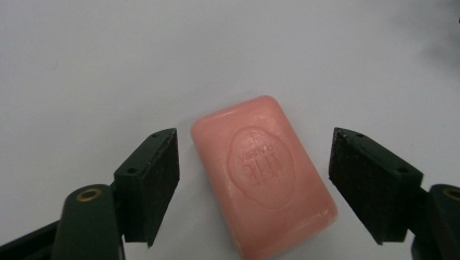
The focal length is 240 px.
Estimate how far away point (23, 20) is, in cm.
18.7
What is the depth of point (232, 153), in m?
0.12
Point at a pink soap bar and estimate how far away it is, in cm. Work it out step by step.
Location: (277, 203)
Edge pixels: (228, 107), (294, 244)
Apparent size = sqrt((294 - 228)**2 + (244 - 107)**2) = 152 px
Physical size ~ 7.7 cm
Depth = focal length * physical size / apparent size = 240 * 7.7 / 152 = 12.2 cm
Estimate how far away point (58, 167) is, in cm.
14.4
